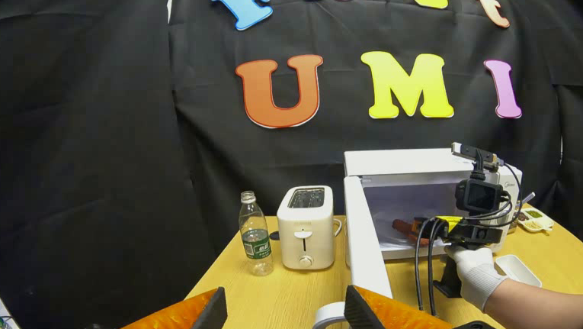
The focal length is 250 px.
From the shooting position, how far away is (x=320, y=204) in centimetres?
52.8

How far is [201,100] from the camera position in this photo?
0.806 meters

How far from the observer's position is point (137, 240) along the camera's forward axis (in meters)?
0.648

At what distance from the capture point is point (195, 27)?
765 millimetres

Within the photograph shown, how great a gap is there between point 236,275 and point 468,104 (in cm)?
103.8

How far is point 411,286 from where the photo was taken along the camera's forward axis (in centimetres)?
39.4

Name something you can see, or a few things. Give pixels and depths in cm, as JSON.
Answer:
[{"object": "microwave", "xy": [408, 170], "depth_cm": 43.6}, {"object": "toaster", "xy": [305, 226], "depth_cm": 47.8}]

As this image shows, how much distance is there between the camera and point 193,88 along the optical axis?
0.798 metres

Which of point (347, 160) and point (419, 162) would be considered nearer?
point (419, 162)

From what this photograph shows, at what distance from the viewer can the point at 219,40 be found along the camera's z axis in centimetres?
78.7

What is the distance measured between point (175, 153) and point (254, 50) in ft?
1.651

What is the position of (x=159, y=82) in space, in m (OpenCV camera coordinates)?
(-0.456, -0.337, 0.720)

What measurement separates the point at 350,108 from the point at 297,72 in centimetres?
23.4

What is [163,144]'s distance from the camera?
74.9 centimetres

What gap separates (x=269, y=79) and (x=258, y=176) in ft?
1.297

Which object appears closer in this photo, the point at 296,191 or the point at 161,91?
the point at 296,191

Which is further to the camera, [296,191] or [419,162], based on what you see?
[296,191]

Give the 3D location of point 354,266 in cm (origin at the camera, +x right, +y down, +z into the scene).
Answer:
(5.2, 9.4, 17.9)
